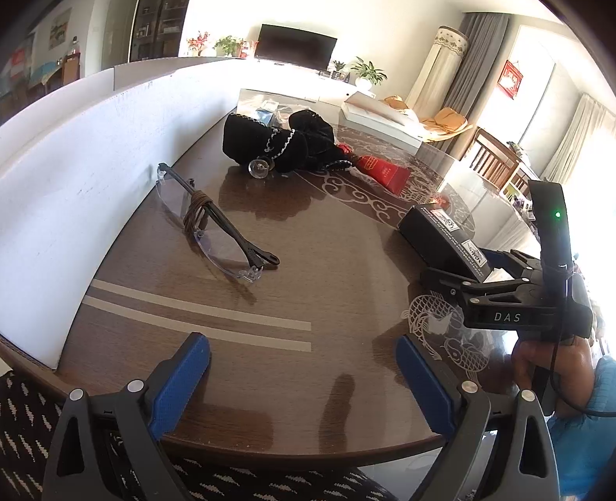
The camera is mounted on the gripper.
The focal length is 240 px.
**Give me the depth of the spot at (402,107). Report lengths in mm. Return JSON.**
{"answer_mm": 1985}

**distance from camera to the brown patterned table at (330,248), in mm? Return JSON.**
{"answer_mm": 194}

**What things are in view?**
Glasses, black fabric item, red tube, dark box, grippers, table, TV, plants, curtains

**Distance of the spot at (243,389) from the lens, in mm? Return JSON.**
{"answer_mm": 106}

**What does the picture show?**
A glossy brown table in a living room with glasses, a black fabric item and other small things on it, seen past gripper jaws.

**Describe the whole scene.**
A glossy brown table with decorative patterns holds a pair of glasses, a black fabric item, a red tube and a dark box. A hand at the right holds a black gripper marked DAS near the box, and another gripper's blue-padded jaws are in the foreground. Behind is a bright living room with a TV, plants and curtains.

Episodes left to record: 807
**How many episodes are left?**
807 episodes

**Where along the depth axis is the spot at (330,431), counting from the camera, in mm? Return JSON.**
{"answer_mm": 100}

